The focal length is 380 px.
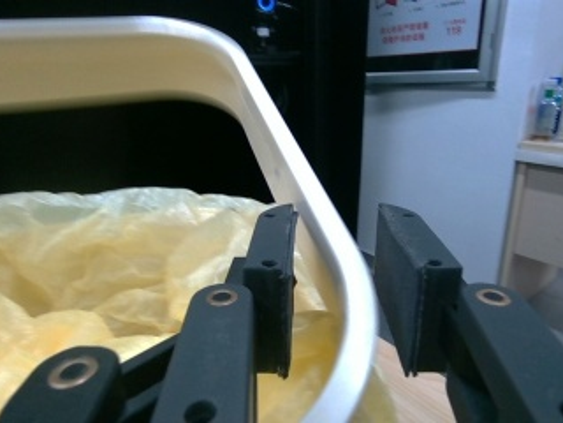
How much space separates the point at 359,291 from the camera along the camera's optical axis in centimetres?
10.2

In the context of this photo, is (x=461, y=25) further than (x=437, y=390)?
Yes

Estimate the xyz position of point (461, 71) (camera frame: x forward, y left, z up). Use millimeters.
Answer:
(1317, -641, 498)

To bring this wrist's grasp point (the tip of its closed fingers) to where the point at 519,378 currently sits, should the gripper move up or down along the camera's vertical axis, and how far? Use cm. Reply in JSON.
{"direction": "down", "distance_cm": 1.7}

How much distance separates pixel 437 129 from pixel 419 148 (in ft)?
0.383

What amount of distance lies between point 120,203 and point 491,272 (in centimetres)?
154.0

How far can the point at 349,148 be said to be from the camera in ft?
5.133

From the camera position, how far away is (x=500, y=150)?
1297 mm

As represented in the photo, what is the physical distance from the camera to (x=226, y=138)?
5.039 feet

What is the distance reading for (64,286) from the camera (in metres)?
0.197

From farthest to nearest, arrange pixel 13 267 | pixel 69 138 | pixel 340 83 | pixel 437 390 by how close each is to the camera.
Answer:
pixel 340 83, pixel 69 138, pixel 437 390, pixel 13 267

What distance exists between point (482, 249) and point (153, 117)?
1.316 m

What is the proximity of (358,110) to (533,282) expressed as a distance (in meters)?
1.062

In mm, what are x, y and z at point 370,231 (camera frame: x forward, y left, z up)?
(1923, -453, -103)

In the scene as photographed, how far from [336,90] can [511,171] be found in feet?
2.340

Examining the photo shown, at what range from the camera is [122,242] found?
201 millimetres

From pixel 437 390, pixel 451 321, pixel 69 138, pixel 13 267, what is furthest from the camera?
pixel 69 138

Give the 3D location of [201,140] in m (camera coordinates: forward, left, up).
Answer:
(1.475, 0.303, 0.272)

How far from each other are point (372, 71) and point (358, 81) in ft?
0.738

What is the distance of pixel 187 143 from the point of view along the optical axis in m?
1.449

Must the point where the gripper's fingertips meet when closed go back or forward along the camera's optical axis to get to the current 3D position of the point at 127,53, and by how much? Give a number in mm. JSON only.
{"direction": "forward", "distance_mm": 99}

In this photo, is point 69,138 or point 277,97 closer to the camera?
point 69,138

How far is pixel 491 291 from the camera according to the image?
0.234 ft

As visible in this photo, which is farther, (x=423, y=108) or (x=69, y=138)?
(x=423, y=108)

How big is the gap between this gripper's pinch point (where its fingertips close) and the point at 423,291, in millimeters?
38

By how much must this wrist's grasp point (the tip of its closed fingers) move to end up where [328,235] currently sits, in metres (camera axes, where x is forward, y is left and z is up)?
(0.013, 0.000, -0.001)

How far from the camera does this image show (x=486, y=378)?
0.059 m
